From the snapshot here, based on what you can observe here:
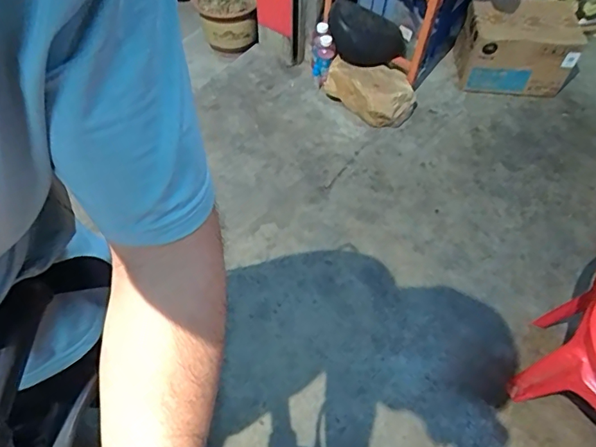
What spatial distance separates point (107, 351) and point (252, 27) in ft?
6.456

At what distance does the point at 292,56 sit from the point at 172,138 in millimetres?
1802

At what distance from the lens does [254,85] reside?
1.878m

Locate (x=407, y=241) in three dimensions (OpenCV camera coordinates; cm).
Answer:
(35.5, 5.7, 155.9)

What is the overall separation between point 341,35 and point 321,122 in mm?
326

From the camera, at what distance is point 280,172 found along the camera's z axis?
5.462 ft

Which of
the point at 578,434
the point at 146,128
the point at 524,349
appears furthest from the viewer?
the point at 524,349

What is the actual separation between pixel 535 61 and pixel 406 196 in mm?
674

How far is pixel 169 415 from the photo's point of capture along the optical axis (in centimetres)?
30.7

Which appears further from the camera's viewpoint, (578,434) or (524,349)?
(524,349)

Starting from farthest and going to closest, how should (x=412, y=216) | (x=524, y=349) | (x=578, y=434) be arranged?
(x=412, y=216)
(x=524, y=349)
(x=578, y=434)

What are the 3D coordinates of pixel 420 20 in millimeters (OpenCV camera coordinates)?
(433, -713, 1692)

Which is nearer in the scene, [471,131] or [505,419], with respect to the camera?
[505,419]

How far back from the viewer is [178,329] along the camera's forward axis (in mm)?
312

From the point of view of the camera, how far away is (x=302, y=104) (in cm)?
185.7

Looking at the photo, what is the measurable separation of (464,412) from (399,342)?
241 millimetres

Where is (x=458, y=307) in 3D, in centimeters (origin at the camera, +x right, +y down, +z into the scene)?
(47.8, 25.2, 143.4)

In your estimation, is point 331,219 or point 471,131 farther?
point 471,131

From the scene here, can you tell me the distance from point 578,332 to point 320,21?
135.9 cm

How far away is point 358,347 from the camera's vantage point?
4.396 feet

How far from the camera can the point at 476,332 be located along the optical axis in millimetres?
1398

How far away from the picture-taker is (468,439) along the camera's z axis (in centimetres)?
121.8

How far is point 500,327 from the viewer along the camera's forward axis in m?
1.391
